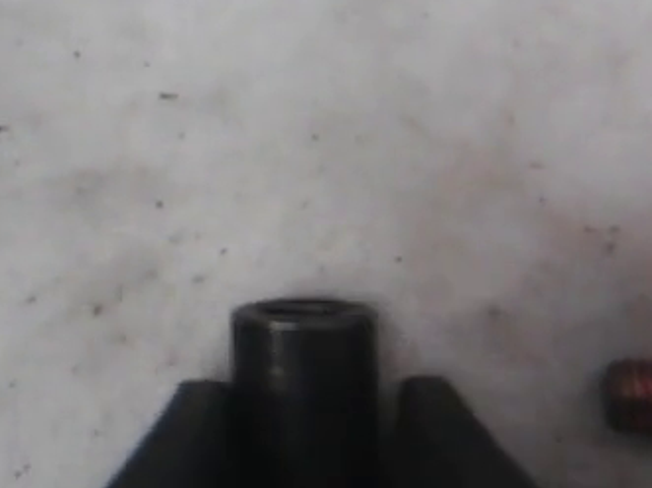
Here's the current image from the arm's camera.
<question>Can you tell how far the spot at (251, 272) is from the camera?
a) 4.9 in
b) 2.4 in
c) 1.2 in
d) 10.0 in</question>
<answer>a</answer>
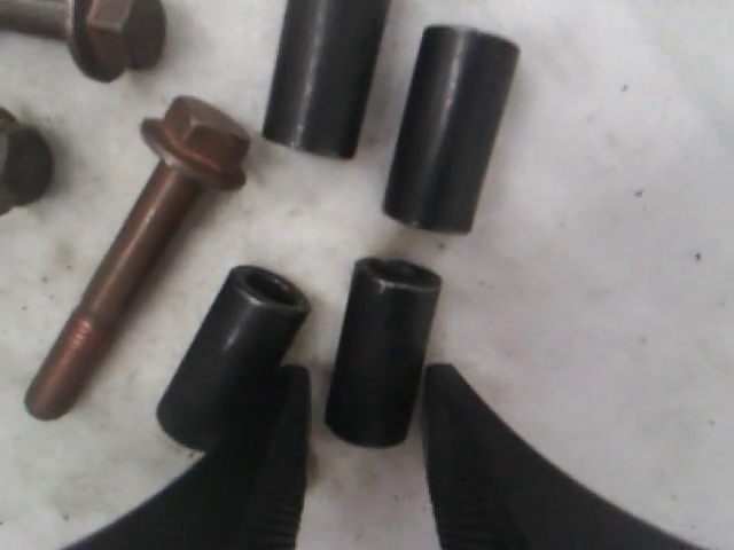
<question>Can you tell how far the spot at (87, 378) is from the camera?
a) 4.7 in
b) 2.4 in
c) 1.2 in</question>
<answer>a</answer>
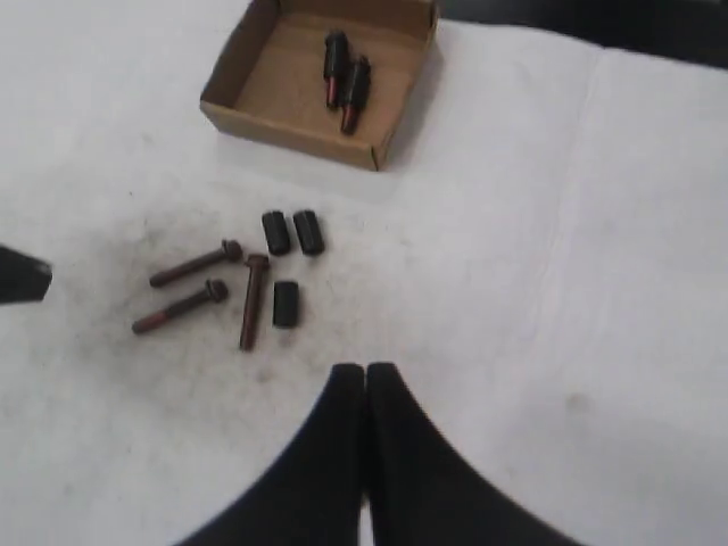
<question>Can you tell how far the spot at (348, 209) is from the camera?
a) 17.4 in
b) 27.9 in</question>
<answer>a</answer>
